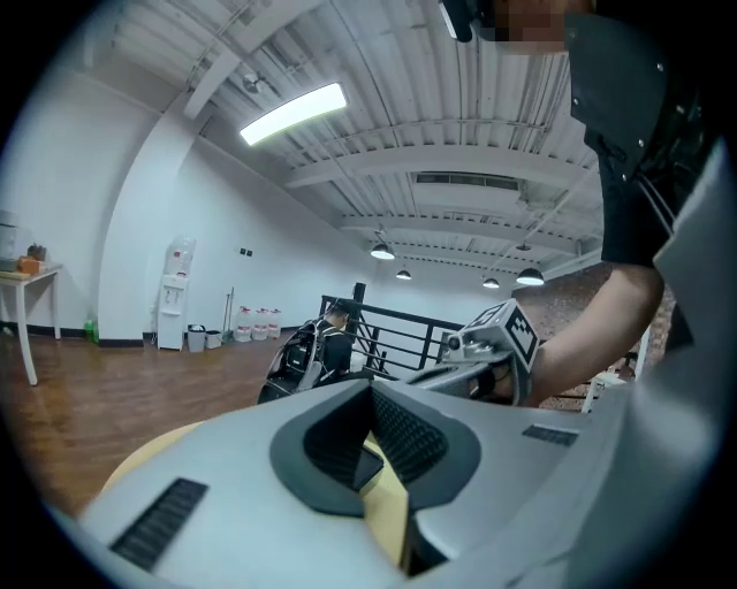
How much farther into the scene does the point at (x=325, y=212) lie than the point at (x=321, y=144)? 2.59 meters
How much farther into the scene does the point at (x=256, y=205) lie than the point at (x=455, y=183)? 0.54 meters
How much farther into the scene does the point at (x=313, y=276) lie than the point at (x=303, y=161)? 2.14 meters
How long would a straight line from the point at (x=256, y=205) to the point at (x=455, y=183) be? 4.08 meters
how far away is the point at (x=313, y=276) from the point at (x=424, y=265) 4.82 meters
